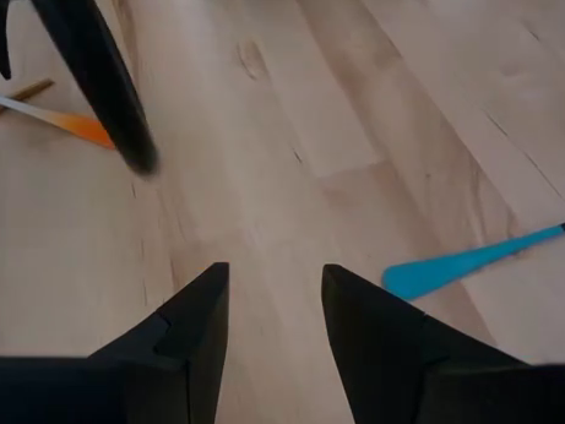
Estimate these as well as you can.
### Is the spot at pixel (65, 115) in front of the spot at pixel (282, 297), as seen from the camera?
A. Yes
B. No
B

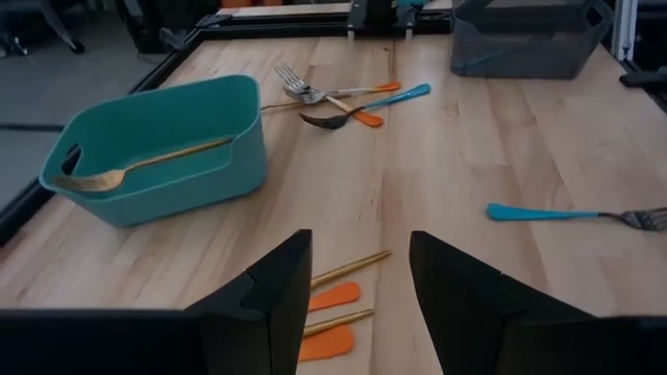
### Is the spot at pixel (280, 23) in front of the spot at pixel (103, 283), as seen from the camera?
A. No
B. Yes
A

